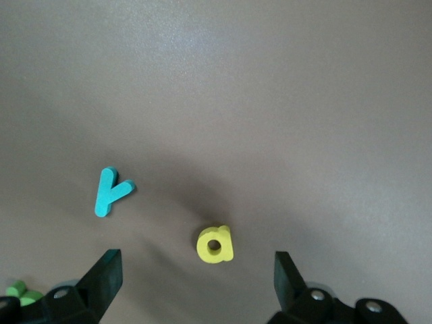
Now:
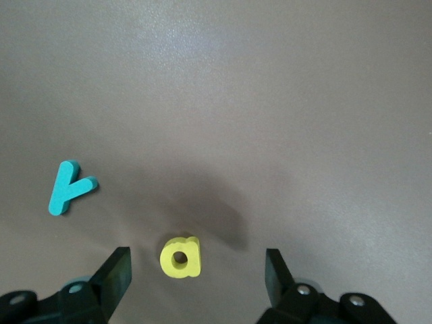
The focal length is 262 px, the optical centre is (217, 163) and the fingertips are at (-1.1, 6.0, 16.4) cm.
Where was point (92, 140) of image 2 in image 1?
[126, 147]
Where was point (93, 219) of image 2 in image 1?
[134, 217]
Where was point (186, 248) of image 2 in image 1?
[219, 236]
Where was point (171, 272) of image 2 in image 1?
[207, 258]
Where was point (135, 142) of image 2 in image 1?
[165, 145]
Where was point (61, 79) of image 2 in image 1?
[94, 94]
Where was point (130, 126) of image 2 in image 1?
[159, 132]
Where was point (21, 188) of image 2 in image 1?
[68, 196]
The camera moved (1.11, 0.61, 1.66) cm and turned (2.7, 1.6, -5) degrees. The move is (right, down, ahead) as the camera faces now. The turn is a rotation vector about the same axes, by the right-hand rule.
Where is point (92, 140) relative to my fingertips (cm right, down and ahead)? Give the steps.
In image 1: (126, 147)
Lens distortion: small
Corrected for the turn = (126, 147) rotated by (-2.7, -1.6, 5) degrees = (119, 151)
Disparity in x = 119 - 92 = 27 px
Pixels from centre = 119 - 217 = -98 px
Depth = (focal length * move right - pixels from centre * move ahead) / disparity = (262 * 1.11 - (-98) * 1.66) / 27 = (290.82 - (-162.68)) / 27 = 453.5 / 27 = 16.8 cm
Right of the camera = (x - centre x) * depth / focal length = (92 - 217) * 16.8 / 262 = -8.0 cm
Down from the camera = (y - centre y) * depth / focal length = (140 - 163) * 16.8 / 262 = -1.5 cm
Offset = (right, down, depth) - fingertips = (-8.0, -1.5, 16.8) - (-1.1, 6.0, 16.4) = (-6.9, -7.5, 0.4) cm
Is that point where the fingertips would close? no
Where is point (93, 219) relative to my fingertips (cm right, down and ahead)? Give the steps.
In image 1: (134, 217)
Lens distortion: small
Corrected for the turn = (134, 217) rotated by (-2.7, -1.6, 5) degrees = (120, 223)
Disparity in x = 120 - 93 = 27 px
Pixels from centre = 120 - 217 = -97 px
Depth = (focal length * move right - pixels from centre * move ahead) / disparity = (262 * 1.11 - (-97) * 1.66) / 27 = (290.82 - (-161.02)) / 27 = 451.84 / 27 = 16.7 cm
Right of the camera = (x - centre x) * depth / focal length = (93 - 217) * 16.7 / 262 = -7.9 cm
Down from the camera = (y - centre y) * depth / focal length = (219 - 163) * 16.7 / 262 = 3.6 cm
Offset = (right, down, depth) - fingertips = (-7.9, 3.6, 16.7) - (-1.1, 6.0, 16.4) = (-6.8, -2.4, 0.3) cm
Is that point where the fingertips would close? no
